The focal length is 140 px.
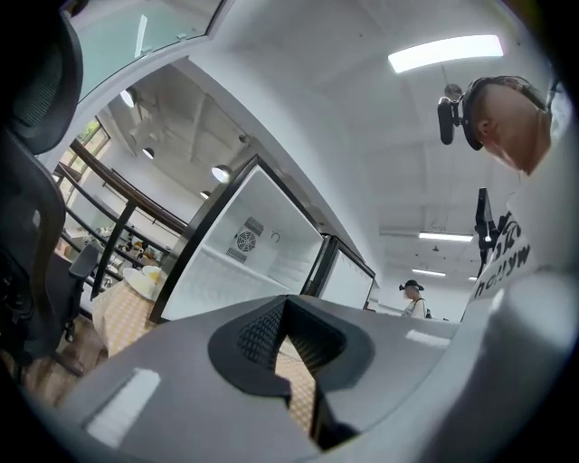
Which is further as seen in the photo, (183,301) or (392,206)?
(392,206)

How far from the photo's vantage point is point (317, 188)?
1.749m

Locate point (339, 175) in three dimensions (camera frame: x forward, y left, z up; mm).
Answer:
(2146, -857, 926)

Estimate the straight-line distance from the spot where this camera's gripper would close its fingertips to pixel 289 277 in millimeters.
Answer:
441

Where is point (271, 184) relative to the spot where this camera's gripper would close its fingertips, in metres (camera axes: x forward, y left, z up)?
(0.251, 0.055, 0.181)

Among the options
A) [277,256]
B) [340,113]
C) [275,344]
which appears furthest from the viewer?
[340,113]

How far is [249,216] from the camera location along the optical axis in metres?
0.537

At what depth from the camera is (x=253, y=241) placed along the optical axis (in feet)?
1.829

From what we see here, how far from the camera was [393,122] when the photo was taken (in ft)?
5.109

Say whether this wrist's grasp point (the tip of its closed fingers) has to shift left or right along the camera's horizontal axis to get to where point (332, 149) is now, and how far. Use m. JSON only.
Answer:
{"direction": "right", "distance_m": 0.698}

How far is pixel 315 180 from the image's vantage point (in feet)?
5.617

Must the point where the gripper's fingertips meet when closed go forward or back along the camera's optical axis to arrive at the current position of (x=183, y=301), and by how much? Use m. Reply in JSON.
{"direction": "forward", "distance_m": 0.178}

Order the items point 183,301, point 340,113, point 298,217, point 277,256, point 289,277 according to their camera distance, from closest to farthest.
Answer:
point 183,301
point 298,217
point 289,277
point 277,256
point 340,113

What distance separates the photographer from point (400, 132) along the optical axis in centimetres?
162.2

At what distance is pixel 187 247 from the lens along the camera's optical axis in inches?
9.11

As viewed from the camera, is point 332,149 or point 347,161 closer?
point 332,149

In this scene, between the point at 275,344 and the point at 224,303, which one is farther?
the point at 224,303

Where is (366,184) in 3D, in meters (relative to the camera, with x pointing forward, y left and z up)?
(2.880, -1.833, 1.097)

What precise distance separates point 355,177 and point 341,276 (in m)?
2.665

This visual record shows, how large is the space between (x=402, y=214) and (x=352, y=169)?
6.684 feet

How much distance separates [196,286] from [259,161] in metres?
0.460

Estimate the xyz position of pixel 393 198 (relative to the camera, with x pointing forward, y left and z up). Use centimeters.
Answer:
(279.9, -254.6, 77.7)

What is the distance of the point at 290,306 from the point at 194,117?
13.892ft

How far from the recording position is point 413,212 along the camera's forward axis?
2786 millimetres

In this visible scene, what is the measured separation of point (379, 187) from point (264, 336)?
3611 mm

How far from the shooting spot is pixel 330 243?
517mm

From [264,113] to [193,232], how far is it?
4.943 ft
